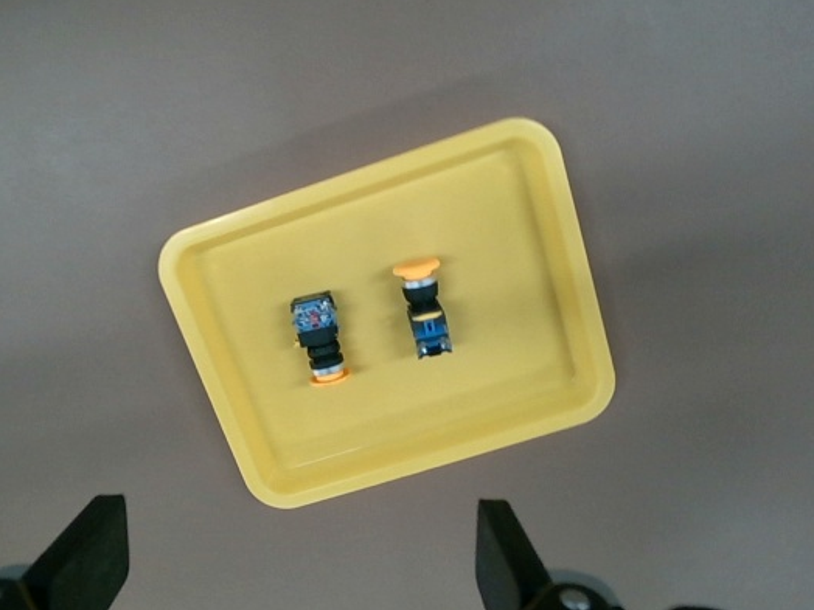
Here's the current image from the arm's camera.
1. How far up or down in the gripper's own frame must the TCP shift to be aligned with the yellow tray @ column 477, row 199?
100 millimeters up
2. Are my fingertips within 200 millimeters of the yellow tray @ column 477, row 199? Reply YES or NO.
NO
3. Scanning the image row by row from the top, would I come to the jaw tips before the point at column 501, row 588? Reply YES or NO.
YES
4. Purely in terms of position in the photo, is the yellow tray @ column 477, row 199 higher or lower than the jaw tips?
higher
